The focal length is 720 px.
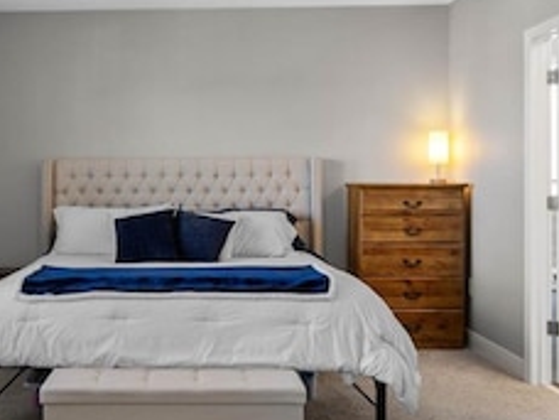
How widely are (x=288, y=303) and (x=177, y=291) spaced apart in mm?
529

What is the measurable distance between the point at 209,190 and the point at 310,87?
1113mm

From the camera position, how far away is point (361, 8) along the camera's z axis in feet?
18.4

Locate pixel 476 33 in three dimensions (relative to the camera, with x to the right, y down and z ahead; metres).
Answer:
(1.32, -1.23, 5.17)

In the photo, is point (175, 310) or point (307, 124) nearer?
point (175, 310)

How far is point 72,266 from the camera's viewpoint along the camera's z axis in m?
4.03

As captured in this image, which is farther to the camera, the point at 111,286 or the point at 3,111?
the point at 3,111

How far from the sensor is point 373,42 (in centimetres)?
563

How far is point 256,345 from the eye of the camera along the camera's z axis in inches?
129

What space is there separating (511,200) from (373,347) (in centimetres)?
184

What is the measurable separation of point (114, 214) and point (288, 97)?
1651 mm

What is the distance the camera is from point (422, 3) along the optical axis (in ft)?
18.3

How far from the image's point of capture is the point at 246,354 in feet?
10.7

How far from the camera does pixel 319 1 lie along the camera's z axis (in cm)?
536

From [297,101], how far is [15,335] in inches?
123

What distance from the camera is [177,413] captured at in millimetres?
2900

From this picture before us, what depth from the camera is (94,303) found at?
3.24m

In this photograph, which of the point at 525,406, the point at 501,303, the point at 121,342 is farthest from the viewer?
the point at 501,303

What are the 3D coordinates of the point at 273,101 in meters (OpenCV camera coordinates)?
(-0.08, -0.84, 5.56)

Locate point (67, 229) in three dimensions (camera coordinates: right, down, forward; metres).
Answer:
(-1.50, 0.14, 4.85)

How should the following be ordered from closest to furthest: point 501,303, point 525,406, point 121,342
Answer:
point 121,342, point 525,406, point 501,303

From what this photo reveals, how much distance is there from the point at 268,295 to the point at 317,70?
105 inches

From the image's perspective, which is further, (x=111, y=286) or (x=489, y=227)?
(x=489, y=227)
